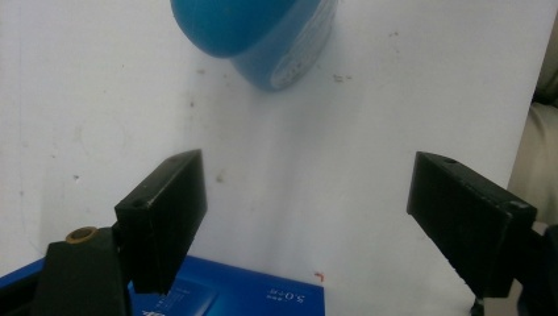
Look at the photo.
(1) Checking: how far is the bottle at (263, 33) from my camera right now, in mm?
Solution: 113 mm
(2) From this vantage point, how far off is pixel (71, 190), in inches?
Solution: 11.6 in
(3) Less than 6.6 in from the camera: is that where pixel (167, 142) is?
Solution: No
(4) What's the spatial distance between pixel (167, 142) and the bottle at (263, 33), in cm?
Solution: 19.5 cm
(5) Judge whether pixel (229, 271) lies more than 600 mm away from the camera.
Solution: No
